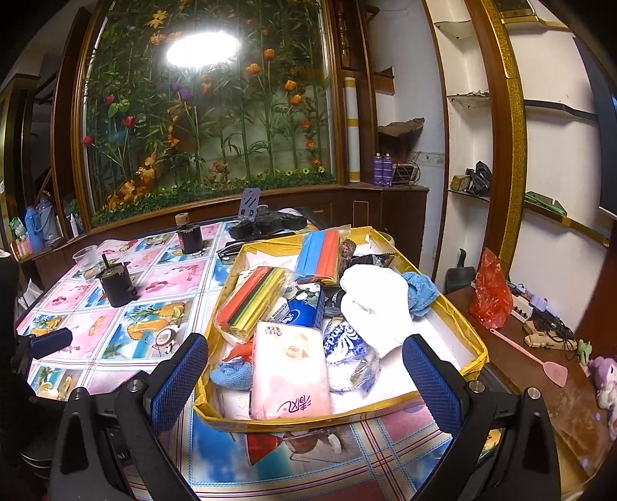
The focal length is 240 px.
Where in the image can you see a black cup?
[116, 285]

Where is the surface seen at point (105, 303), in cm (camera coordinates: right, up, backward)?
(-37.2, -6.9, -32.4)

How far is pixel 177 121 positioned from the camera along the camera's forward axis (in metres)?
1.100

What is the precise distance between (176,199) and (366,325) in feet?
4.893

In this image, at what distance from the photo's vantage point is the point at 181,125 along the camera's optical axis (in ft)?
3.690

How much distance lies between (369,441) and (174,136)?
5.287 feet

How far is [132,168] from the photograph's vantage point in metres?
1.133

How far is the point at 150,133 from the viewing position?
1.079 meters

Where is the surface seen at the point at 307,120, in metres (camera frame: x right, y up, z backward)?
(0.018, 0.963, -1.352)

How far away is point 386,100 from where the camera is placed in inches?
58.99

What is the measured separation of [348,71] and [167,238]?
1670mm

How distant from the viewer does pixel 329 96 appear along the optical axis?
127.7cm

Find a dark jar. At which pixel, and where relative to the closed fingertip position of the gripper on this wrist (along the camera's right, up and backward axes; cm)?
(191,235), offset (-26.0, 10.8, -36.9)

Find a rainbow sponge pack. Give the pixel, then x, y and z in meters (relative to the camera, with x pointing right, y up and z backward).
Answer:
(251, 300), at (-0.049, -0.032, -0.215)

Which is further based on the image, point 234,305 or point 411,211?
point 411,211

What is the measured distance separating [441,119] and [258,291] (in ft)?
5.421

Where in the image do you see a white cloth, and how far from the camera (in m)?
(378, 304), 0.205 m

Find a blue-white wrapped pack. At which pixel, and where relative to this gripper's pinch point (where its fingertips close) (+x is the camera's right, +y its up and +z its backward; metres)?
(347,347), offset (0.036, -0.032, -0.062)

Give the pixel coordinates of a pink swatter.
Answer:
(555,373)

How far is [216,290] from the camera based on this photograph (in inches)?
14.12

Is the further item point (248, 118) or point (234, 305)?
point (248, 118)

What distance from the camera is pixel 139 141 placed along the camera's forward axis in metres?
1.074

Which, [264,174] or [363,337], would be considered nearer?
[363,337]
